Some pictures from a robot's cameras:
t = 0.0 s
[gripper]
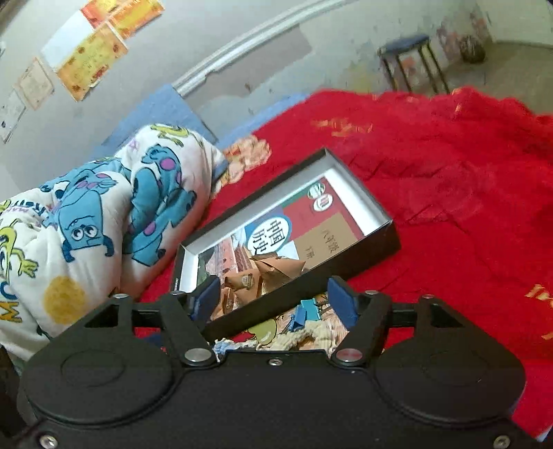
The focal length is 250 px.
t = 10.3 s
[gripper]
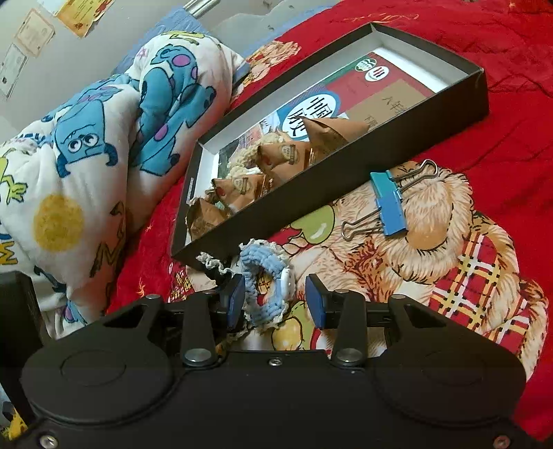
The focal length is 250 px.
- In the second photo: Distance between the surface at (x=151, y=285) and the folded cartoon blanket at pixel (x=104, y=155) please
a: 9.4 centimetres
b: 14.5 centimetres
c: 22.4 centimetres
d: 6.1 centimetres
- c
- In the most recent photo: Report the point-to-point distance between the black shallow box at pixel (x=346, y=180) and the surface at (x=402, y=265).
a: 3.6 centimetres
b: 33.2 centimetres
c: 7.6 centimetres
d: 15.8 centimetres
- c
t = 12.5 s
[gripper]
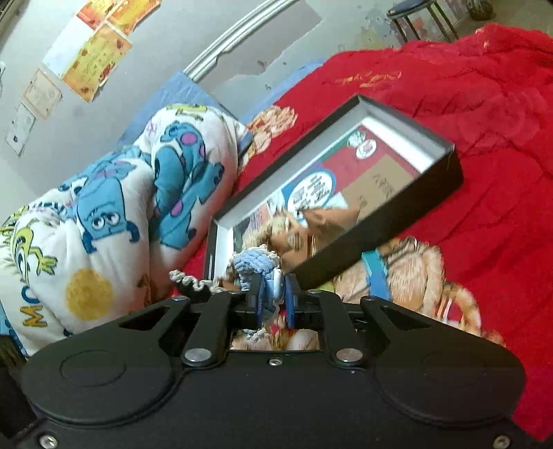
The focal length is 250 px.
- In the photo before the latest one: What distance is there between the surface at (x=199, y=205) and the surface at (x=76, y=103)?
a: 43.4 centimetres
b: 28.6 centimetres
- a
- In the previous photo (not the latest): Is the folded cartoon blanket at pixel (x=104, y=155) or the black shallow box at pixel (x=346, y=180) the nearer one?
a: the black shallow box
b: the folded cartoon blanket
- a
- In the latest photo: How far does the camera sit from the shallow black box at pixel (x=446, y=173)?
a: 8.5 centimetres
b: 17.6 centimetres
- b
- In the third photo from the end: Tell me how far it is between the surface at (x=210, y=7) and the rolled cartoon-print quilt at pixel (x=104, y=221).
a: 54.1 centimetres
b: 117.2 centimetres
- b
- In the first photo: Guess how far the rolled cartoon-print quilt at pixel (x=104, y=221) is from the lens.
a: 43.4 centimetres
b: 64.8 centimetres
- a
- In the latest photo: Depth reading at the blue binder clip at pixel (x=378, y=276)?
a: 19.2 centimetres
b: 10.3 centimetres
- a
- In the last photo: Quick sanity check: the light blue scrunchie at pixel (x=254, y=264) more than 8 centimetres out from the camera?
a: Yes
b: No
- a
